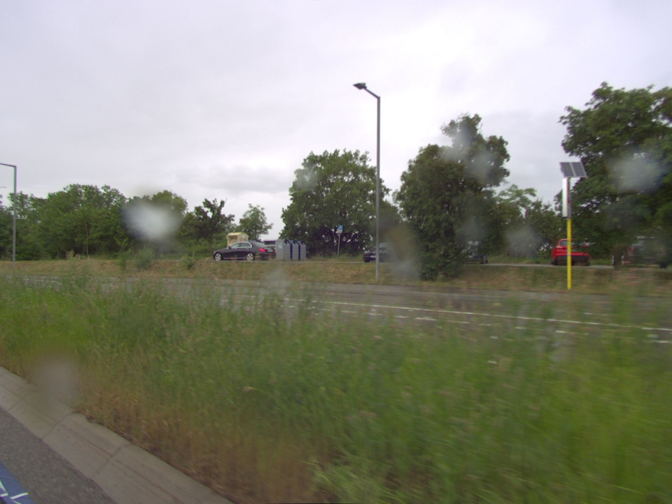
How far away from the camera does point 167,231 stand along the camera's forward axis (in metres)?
38.3

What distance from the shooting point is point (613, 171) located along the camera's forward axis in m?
15.2

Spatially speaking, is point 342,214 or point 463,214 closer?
point 463,214

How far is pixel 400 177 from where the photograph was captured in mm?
27790

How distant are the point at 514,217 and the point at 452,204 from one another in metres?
2.37

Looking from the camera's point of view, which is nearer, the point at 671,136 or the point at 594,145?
the point at 671,136

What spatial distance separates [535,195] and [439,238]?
17057 millimetres

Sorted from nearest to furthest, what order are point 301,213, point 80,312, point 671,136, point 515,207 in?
point 80,312
point 671,136
point 515,207
point 301,213

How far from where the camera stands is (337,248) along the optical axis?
43185 millimetres

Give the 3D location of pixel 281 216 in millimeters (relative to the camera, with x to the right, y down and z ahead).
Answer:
(-5648, -3595, 43244)

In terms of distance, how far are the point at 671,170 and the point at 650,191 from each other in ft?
4.61

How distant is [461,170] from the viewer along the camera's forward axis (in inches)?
645

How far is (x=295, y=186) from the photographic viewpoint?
38283 millimetres

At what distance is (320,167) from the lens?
3602 centimetres

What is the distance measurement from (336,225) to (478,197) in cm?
1999

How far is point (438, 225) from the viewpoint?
1727 cm

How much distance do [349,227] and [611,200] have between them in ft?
76.2

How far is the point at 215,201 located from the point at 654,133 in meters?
30.5

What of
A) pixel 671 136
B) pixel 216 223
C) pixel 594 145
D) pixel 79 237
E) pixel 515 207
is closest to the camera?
pixel 671 136

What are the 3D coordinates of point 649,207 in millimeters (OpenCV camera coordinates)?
(9584, -1341, 13287)

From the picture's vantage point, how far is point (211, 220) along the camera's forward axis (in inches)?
1361

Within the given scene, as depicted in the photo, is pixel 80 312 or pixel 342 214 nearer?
pixel 80 312

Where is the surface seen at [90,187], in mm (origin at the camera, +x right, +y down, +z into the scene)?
(-41929, -10614, 69704)
